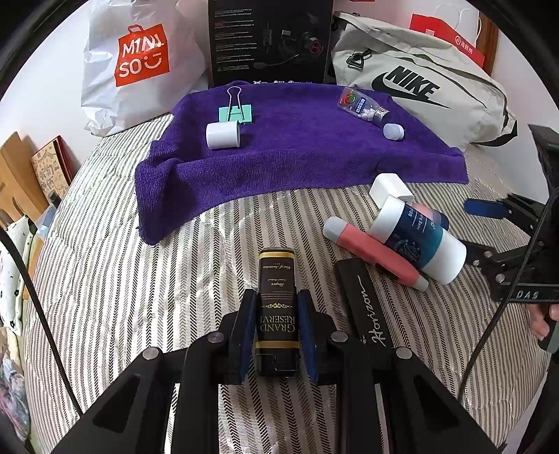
Query: Quick sanity check: the point at [214, 117] more than 200 millimetres out from the camera? (yes/no)
Result: yes
Query: Please tell me the depth of the point at [222, 196] as seen from the camera. (Unit: millimeters)
Result: 164 millimetres
Query: delta depth the point at [252, 64] vs the point at [331, 226] in millimeters?
Result: 131 millimetres
Query: Which has the larger depth value, the point at [333, 163] or the point at [251, 141]?
Result: the point at [251, 141]
